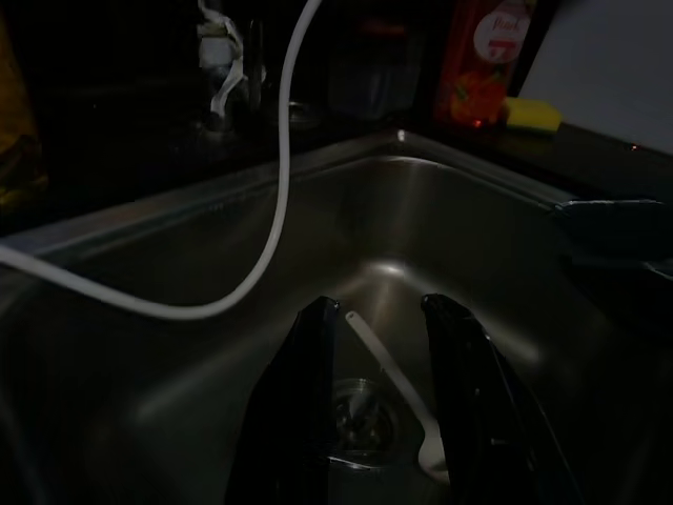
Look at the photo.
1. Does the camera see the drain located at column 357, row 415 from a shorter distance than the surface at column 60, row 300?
Nope.
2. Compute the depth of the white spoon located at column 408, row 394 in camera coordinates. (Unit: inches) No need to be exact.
Around 19 in.
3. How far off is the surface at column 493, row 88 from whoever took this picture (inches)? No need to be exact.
22 in or so.
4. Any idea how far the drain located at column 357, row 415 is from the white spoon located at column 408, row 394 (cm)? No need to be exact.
I'd say 6 cm.
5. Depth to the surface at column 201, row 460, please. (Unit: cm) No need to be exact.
38 cm or so.
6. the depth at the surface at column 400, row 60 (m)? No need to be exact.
About 0.54 m from the camera.
